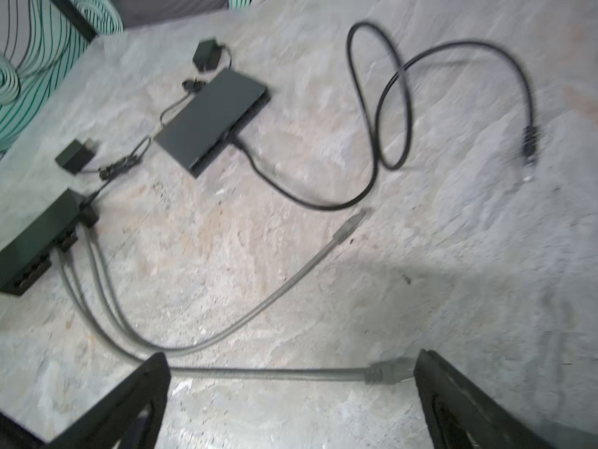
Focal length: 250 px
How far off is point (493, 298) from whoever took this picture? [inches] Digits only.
8.2

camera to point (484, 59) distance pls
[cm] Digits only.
30.7

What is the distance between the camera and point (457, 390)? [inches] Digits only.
2.6

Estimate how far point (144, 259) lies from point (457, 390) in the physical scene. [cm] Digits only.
34.4

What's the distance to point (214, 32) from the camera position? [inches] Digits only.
20.1

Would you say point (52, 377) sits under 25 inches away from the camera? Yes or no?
yes

